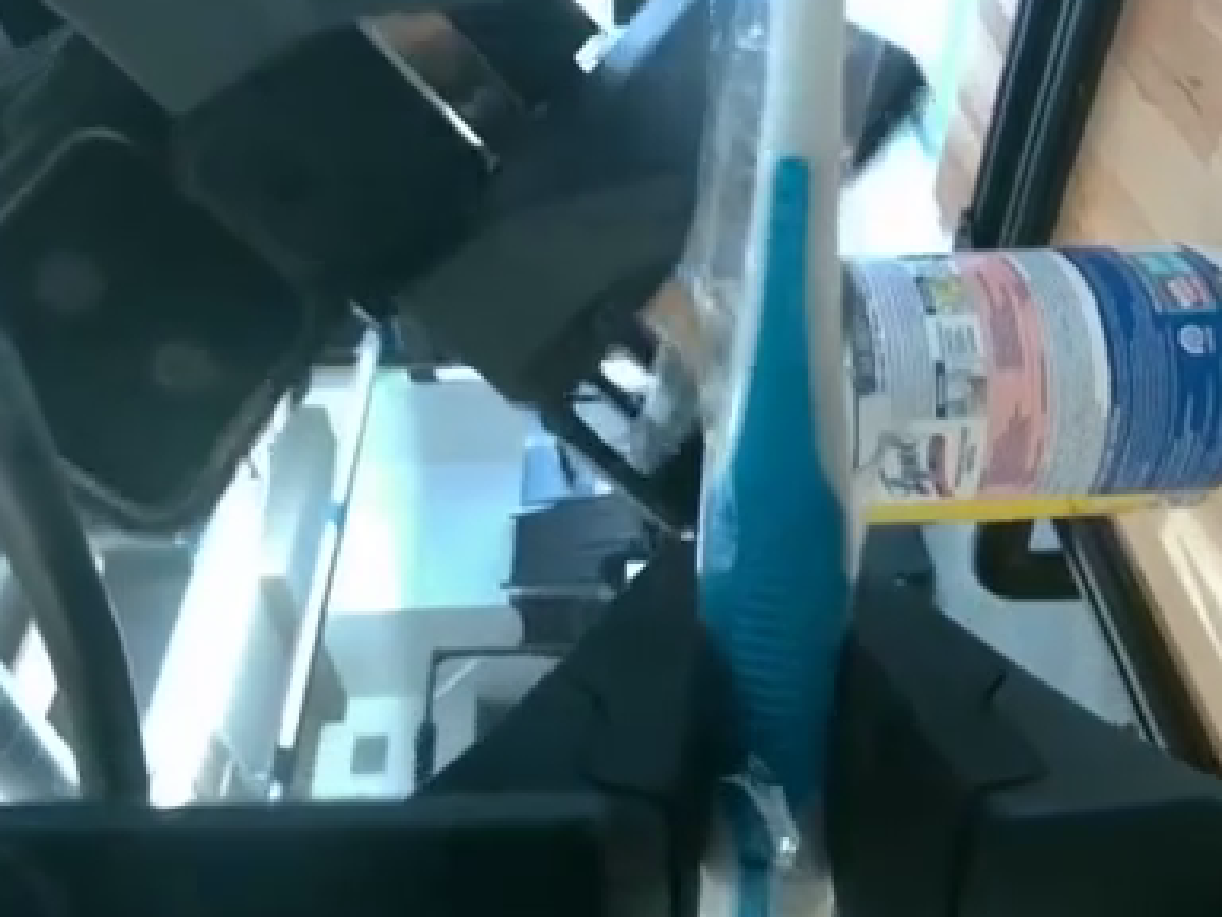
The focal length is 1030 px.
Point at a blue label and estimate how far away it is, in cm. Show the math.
Location: (1159, 288)
Edges: (1151, 254), (1176, 488)
Apparent size = √((1176 - 1151)² + (488 - 254)²) = 235 px
Actual size ≈ 8.9 cm
Distance from the camera = focal length × actual size / apparent size = 1030 × 8.9 / 235 = 39.0 cm
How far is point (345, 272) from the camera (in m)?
0.143
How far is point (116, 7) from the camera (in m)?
0.105
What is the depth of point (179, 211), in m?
0.138
